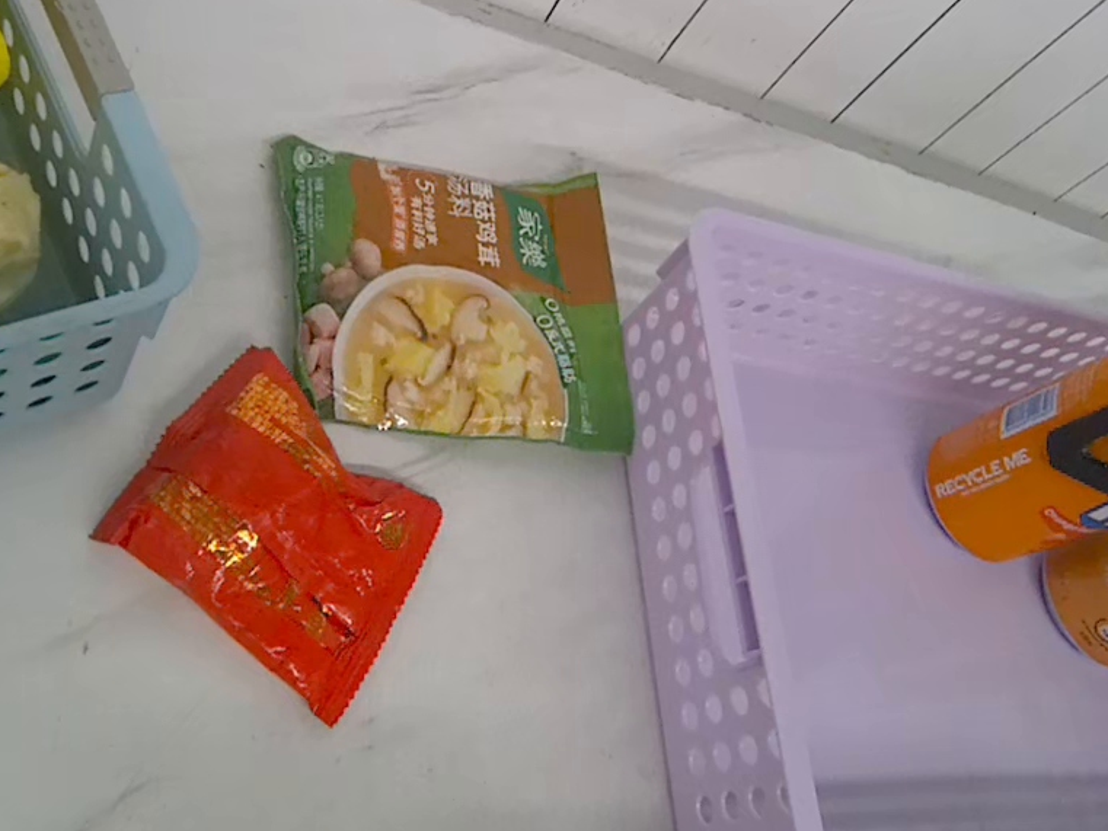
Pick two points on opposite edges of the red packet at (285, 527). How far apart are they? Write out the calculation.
Actual size ≈ 9.8 cm
Edges: (166, 431), (394, 615)
Apparent size = √((394 − 166)² + (615 − 431)²) = 293 px
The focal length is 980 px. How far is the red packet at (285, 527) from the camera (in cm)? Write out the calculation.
Distance = focal length × actual size / apparent size = 980 × 9.8 / 293 = 32.8 cm
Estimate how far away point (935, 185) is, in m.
0.62
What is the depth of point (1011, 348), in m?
0.48
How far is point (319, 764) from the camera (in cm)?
32.0
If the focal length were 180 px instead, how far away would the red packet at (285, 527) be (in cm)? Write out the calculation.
Distance = focal length × actual size / apparent size = 180 × 9.8 / 293 = 6.0 cm
